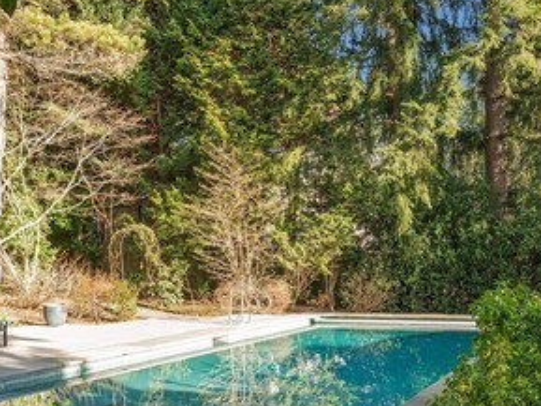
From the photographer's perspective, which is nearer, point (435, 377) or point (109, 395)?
point (109, 395)

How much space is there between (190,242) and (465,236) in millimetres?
6408

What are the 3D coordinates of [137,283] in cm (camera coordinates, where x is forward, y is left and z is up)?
(1699, 322, -196)

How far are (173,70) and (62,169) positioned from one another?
12.2 ft

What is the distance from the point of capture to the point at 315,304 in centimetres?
1736

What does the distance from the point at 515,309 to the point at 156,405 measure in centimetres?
413

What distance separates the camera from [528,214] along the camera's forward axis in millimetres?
16185

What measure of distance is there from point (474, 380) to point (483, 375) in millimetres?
114

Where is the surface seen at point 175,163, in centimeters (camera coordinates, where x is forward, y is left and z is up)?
(1737, 232, 93)

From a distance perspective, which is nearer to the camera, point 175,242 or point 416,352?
point 416,352

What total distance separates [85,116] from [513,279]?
9871mm

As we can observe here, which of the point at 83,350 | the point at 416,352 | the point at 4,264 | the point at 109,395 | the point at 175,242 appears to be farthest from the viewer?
the point at 175,242

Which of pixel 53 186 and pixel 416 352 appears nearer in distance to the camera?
pixel 416 352

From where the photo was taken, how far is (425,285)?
54.9 feet

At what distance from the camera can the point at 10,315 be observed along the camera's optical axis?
43.5 feet

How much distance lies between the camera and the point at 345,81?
1722 centimetres

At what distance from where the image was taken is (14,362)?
8.16 metres

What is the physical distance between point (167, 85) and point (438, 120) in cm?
660

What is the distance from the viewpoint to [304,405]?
780cm

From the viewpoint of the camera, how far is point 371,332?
46.5 ft

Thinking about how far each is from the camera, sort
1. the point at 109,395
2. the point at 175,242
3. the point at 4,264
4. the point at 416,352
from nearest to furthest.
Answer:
1. the point at 109,395
2. the point at 416,352
3. the point at 4,264
4. the point at 175,242

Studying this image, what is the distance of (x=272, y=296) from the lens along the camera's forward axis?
1635cm

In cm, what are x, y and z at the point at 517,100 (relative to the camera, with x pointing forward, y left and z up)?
(1715, -579, 237)
